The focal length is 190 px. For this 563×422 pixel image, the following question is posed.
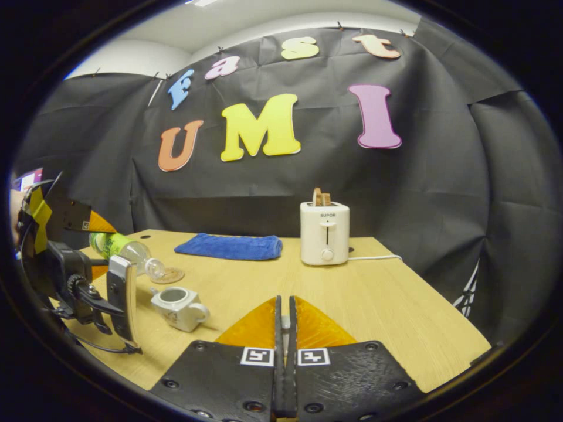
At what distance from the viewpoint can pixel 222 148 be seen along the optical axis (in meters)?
0.763

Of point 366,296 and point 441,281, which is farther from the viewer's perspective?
point 441,281

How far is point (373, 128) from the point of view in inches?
20.66

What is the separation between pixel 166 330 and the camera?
0.597ft

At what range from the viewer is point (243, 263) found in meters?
0.484

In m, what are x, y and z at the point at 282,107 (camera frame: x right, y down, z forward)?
(-0.001, -0.484, 0.659)

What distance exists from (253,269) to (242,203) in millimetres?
369

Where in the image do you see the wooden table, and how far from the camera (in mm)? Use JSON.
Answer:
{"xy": [380, 293], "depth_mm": 285}

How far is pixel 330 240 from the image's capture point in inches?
17.23

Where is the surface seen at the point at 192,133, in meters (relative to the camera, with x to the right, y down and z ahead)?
(-0.472, -0.464, 0.820)

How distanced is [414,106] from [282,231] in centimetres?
77.6

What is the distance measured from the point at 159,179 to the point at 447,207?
53.12 inches

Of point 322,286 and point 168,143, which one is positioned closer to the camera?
point 322,286

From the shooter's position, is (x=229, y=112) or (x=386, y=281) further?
(x=229, y=112)

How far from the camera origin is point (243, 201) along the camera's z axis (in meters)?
0.742

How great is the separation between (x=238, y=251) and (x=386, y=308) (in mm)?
443

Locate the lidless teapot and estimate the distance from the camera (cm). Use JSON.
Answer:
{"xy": [178, 306], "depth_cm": 18.1}

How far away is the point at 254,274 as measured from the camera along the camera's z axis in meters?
0.418

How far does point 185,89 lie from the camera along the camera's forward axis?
84.7 centimetres
